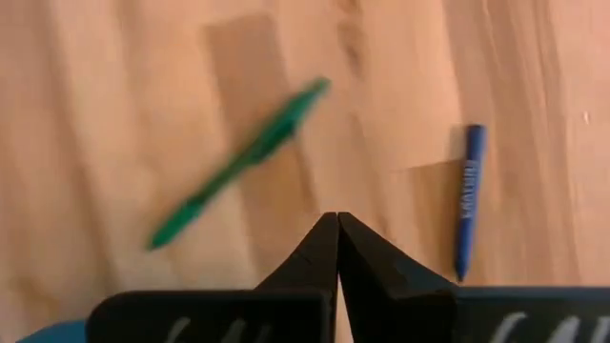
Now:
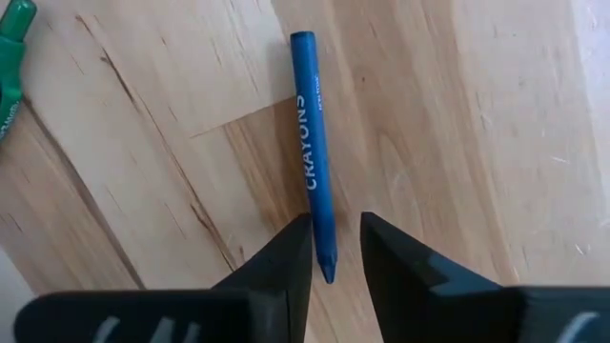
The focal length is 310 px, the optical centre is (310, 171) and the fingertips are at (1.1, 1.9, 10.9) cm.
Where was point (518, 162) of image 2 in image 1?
[596, 219]
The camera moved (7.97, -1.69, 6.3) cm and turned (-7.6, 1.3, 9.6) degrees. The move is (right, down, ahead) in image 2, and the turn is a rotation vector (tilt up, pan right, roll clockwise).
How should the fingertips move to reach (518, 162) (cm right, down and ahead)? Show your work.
Same point in image 1: (596, 219)
Lens distortion: small
Corrected for the turn = (596, 219) rotated by (7.6, -1.3, -9.6) degrees = (583, 131)
Parallax in x = 583 - 518 = 65 px
Pixels from centre = 583 - 310 = 273 px
Depth = (focal length · move right - pixels from centre · move ahead) / parallax = (310 · 7.97 - 273 · 6.3) / 65 = (2470.7 - 1719.9) / 65 = 750.8 / 65 = 11.6 cm
Right of the camera = (x - centre x) · depth / focal length = (518 - 310) · 11.6 / 310 = 7.8 cm
Down from the camera = (y - centre y) · depth / focal length = (162 - 171) · 11.6 / 310 = -0.3 cm
From the fingertips = (right, down, depth) - fingertips = (7.8, -0.3, 11.6) - (1.1, 1.9, 10.9) = (6.7, -2.2, 0.7) cm
Between the fingers? no
